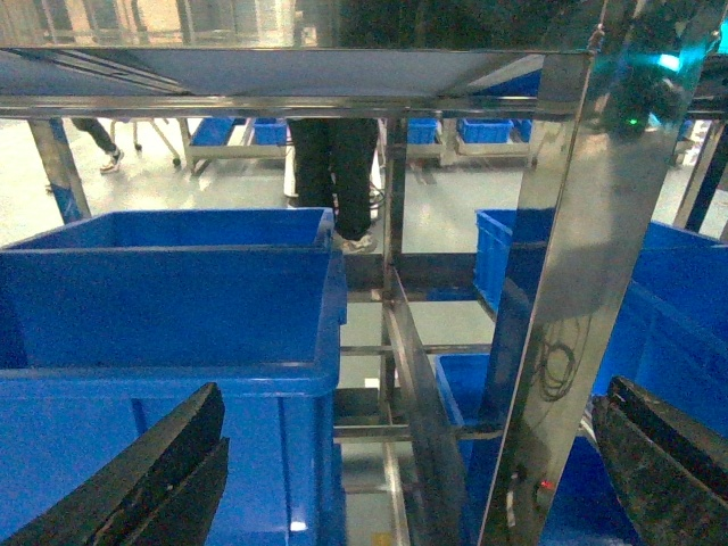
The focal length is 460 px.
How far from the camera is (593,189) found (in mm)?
166

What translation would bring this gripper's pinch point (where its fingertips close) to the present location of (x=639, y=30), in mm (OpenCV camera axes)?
(70, -99, 36)

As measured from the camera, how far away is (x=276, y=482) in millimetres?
363

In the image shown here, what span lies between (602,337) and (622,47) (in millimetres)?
115

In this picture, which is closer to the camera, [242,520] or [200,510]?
[200,510]

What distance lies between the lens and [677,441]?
80mm

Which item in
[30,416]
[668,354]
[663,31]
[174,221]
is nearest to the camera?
[663,31]

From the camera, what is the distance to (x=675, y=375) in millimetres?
422

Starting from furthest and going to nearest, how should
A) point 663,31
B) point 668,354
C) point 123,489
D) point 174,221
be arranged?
point 174,221, point 668,354, point 663,31, point 123,489

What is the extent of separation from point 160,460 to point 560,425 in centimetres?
20.1

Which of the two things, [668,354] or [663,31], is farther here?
[668,354]

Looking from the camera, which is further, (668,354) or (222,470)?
(668,354)

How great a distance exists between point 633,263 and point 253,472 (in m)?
0.305

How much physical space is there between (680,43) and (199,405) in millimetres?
165

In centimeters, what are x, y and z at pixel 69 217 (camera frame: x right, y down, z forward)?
(-61.8, -13.7, 92.7)

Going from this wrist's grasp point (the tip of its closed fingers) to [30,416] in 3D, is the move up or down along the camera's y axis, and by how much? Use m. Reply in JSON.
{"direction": "down", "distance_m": 0.070}

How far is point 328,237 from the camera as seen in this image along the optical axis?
764 millimetres

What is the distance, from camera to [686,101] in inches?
6.10

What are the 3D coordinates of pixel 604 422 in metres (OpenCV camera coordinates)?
(0.050, 0.030, 0.100)

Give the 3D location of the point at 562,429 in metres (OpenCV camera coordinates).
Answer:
(0.093, 0.072, 0.229)

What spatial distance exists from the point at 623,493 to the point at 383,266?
0.932m

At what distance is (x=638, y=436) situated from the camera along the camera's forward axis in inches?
3.34

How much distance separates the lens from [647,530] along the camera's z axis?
8.6cm

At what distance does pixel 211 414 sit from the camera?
95mm

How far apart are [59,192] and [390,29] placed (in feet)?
3.332

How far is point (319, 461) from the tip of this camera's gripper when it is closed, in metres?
0.292

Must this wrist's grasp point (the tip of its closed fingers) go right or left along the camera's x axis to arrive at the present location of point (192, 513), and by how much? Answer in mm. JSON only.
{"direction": "left", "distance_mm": 44}
